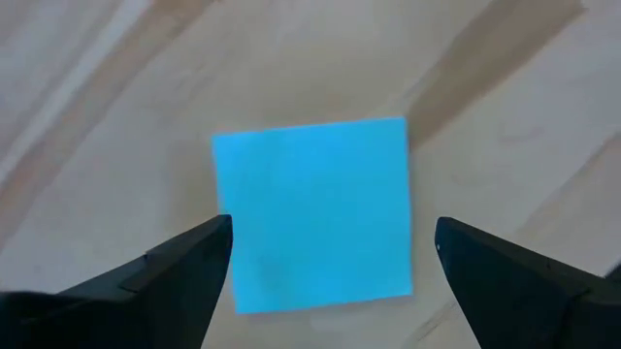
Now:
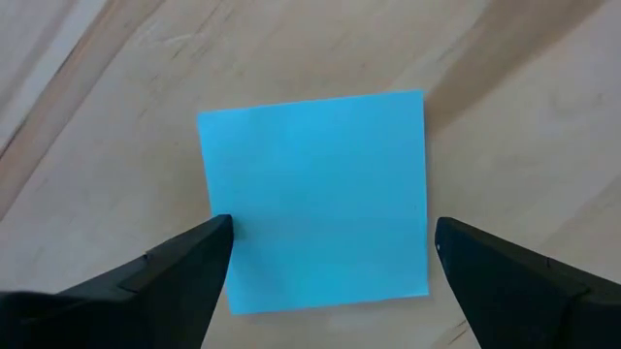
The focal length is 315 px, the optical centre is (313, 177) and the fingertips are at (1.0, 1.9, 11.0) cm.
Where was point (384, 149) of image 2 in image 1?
[369, 167]
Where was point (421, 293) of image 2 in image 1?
[405, 293]
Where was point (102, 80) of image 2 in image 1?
[118, 104]
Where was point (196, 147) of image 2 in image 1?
[208, 163]
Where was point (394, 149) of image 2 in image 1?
[377, 167]
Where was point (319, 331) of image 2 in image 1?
[311, 329]
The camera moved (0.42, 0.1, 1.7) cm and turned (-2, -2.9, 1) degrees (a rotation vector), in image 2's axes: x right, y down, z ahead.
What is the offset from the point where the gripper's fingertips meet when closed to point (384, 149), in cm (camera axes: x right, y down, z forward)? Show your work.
Match in image 1: (369, 167)
Lens distortion: small
Corrected for the turn = (369, 167) rotated by (2, 2.9, -1) degrees = (385, 155)
Parallax in y = 155 - 149 = 6 px, too small to triangulate
Depth by eye ≈ 11.0 cm
Right of the camera = (x - centre x) * depth / focal length = (384 - 313) * 11.0 / 315 = 2.5 cm
Down from the camera = (y - centre y) * depth / focal length = (149 - 177) * 11.0 / 315 = -1.0 cm
Offset = (right, down, depth) - fingertips = (2.5, -1.0, 11.0) - (1.0, 1.9, 11.0) = (1.5, -2.9, 0.0) cm
Between the fingers? no
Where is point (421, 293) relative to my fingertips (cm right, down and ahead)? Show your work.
Match in image 1: (405, 293)
Lens distortion: small
Corrected for the turn = (405, 293) rotated by (2, 2.9, -1) degrees = (423, 281)
Parallax in y = 281 - 293 = -12 px
Pixels from centre = 281 - 177 = 104 px
Depth = (focal length * move down - pixels from centre * move ahead) / parallax = (315 * 0.1 - 104 * 1.7) / (-12) = (31.5 - 176.8) / (-12) = -145.3 / (-12) = 12.1 cm
Right of the camera = (x - centre x) * depth / focal length = (421 - 313) * 12.1 / 315 = 4.1 cm
Down from the camera = (y - centre y) * depth / focal length = (293 - 177) * 12.1 / 315 = 4.5 cm
Offset = (right, down, depth) - fingertips = (4.1, 4.5, 12.1) - (1.0, 1.9, 11.0) = (3.1, 2.6, 1.1) cm
Between the fingers? no
